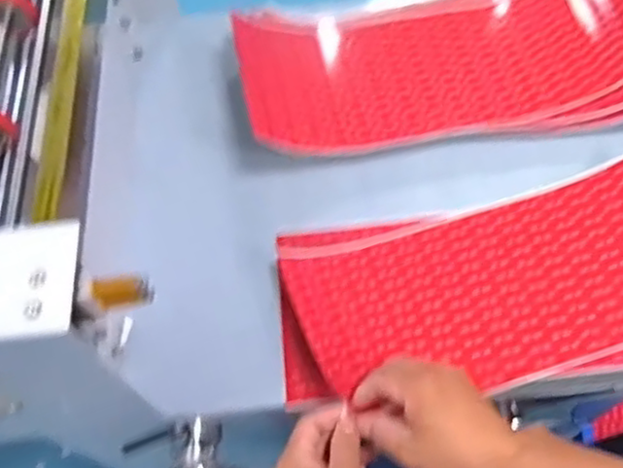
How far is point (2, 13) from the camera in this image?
0.596m

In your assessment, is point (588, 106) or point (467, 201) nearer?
point (588, 106)

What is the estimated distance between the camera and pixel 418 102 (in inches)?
29.12

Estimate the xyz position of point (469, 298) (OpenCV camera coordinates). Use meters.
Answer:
(0.159, 0.063, 0.666)

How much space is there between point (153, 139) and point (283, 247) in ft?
0.675

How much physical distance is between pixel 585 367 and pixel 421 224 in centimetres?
21.2

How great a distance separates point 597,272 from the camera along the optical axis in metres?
0.667

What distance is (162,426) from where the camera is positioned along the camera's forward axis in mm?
607

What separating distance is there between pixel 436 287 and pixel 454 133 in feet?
0.574

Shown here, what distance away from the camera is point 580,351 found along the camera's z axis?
63.7 cm

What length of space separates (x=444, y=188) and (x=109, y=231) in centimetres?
37.7

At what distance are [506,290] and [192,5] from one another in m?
2.349

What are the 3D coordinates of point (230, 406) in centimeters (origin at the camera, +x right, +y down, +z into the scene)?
(-7.6, 16.5, 67.2)

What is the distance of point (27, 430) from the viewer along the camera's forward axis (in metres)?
0.583

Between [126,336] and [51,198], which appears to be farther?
[126,336]

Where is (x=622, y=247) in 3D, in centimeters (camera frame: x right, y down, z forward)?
(31.9, 1.4, 67.0)

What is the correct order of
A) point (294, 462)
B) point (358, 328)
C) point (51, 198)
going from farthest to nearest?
point (358, 328) → point (294, 462) → point (51, 198)

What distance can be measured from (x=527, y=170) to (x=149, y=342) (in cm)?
46.3

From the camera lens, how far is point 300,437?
1.785 feet

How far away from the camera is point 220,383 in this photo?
2.214 feet

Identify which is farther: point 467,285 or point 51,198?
point 467,285

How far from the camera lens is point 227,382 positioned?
2.215ft

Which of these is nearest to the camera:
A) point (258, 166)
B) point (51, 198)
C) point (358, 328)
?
point (51, 198)
